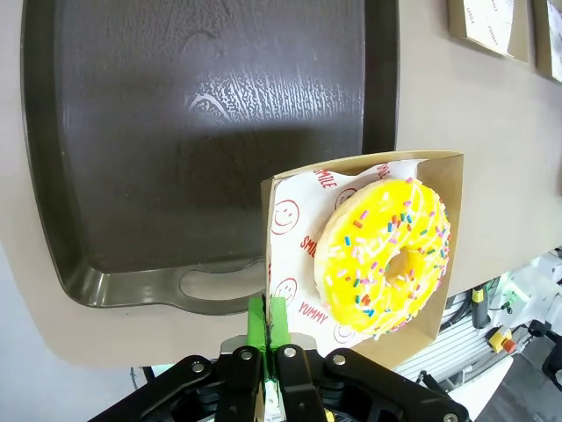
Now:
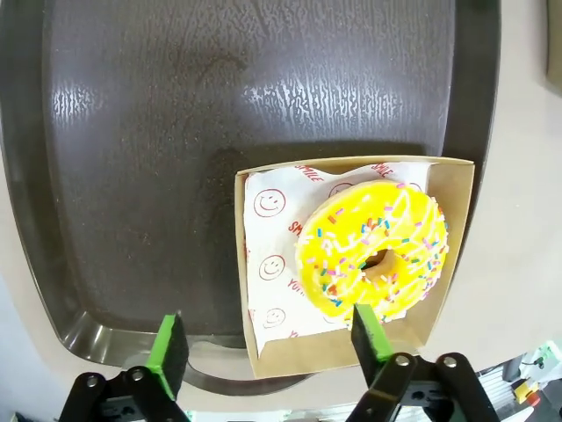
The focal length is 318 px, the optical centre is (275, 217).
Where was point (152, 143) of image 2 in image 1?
[146, 97]
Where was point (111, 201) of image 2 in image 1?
[111, 148]
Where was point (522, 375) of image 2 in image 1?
[494, 323]
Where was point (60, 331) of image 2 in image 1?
[63, 279]
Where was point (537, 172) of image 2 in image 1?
[453, 107]
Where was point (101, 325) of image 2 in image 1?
[102, 273]
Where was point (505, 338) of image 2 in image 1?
[459, 262]
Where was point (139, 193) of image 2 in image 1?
[135, 138]
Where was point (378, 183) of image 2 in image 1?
moved
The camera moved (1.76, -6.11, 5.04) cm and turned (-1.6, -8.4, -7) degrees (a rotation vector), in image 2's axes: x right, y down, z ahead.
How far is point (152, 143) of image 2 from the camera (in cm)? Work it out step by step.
Same point in image 1: (146, 97)
Lens distortion: too large to triangulate
Depth by eye: about 16.7 cm
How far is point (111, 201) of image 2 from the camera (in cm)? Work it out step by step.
Same point in image 1: (111, 148)
Lens distortion: too large to triangulate
Depth by eye: about 17.8 cm
